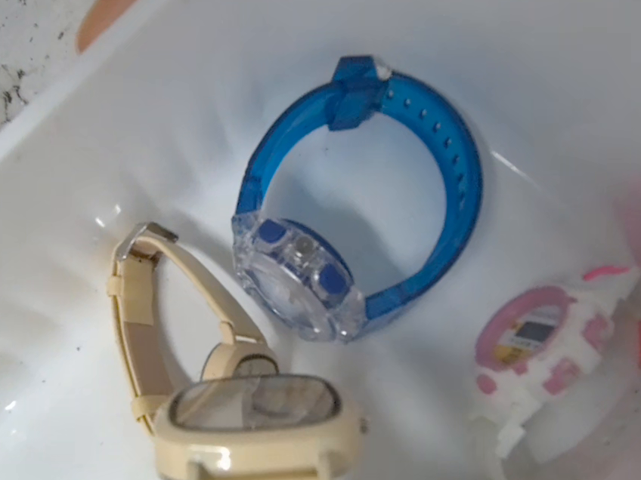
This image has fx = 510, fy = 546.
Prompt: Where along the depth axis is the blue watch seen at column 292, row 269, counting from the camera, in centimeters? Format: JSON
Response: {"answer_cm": 12.1}

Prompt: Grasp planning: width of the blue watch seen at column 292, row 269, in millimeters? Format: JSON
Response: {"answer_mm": 75}

